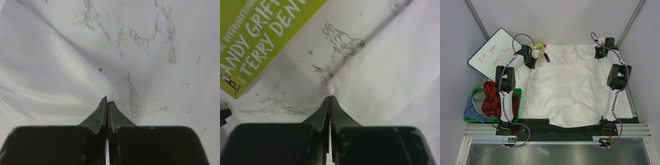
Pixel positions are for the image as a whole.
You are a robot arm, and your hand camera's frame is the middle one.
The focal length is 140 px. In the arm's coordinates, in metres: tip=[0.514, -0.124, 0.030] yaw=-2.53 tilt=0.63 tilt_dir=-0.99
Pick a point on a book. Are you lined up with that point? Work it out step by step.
Book: pixel (261, 37)
Spot straight below the gripper: (330, 95)
Offset right in the picture ~ -0.048 m
Offset up in the picture ~ 0.063 m
Picture right, in the arm's axes = (cos(yaw), sin(yaw)) = (cos(-2.53), sin(-2.53)) = (-0.819, -0.574)
Picture up, in the arm's axes = (-sin(yaw), cos(yaw)) = (0.574, -0.819)
Move = offset right * picture right + offset up * picture up = -0.048 * (-0.819, -0.574) + 0.063 * (0.574, -0.819) = (0.075, -0.024) m
Goal = tip + move = (0.514, -0.124) + (0.075, -0.024) = (0.589, -0.148) m
Distance to move = sqrt(0.075**2 + (-0.024)**2) = 0.079 m
Lined up (within 0.02 m)? 0.079 >= 0.02, so no
